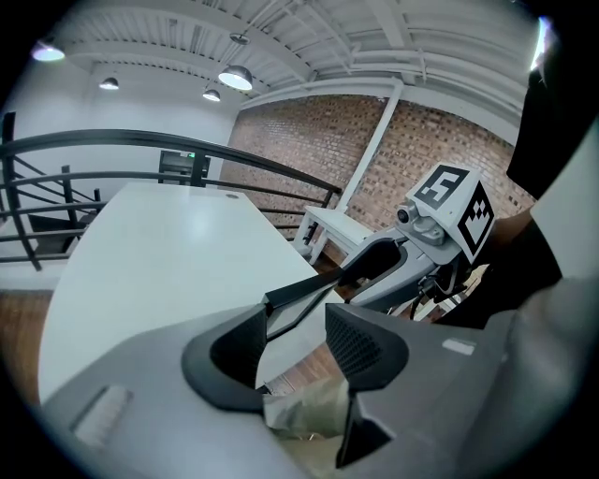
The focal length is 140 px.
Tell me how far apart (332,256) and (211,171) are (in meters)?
5.487

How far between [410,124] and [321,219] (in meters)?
1.558

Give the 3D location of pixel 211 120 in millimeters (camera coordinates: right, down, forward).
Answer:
(-2852, -3741, 3251)

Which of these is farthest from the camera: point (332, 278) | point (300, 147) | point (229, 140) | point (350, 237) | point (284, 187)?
point (229, 140)

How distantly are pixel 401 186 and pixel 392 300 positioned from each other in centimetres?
164.3

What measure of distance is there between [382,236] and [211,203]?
0.603 meters

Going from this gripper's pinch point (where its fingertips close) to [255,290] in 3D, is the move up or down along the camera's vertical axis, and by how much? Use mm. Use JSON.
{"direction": "down", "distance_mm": 58}

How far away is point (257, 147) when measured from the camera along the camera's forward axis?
10.212 feet

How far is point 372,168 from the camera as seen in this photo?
146.6 cm

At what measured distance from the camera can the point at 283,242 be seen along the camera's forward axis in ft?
1.582

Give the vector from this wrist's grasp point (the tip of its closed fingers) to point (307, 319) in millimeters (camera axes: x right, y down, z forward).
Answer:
(6, 114, 151)

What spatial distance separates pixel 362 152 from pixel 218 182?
164.0cm

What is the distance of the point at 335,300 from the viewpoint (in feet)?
1.070

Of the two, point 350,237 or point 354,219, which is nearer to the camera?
point 350,237

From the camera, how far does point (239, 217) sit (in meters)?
0.510

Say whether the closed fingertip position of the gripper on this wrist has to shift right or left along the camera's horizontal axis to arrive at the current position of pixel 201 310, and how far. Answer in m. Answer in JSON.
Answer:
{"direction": "left", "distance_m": 0.172}

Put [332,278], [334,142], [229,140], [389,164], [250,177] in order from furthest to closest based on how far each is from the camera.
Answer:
[229,140] > [250,177] > [334,142] > [389,164] > [332,278]

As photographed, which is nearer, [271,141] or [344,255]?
[344,255]

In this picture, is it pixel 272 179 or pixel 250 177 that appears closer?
pixel 272 179

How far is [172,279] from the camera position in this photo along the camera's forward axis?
8.09 inches

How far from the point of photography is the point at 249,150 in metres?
3.407

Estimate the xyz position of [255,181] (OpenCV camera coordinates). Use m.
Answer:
(-1.118, -1.386, 3.235)

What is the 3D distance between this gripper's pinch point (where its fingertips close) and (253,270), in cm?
24.5

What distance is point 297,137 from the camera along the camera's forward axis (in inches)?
87.54

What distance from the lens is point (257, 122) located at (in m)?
3.111

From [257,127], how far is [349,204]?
3.362 m

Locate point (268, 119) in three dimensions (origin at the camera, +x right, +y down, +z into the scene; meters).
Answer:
(-0.791, -2.887, 2.798)
